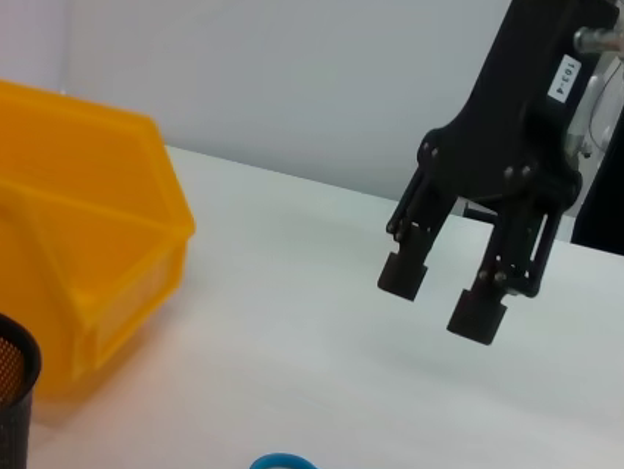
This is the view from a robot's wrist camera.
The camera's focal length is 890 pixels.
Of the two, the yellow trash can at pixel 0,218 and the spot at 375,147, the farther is the spot at 375,147.
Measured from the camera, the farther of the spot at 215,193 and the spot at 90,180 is the spot at 215,193.
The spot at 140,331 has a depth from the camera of 21 inches.
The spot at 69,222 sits 22 inches from the camera.
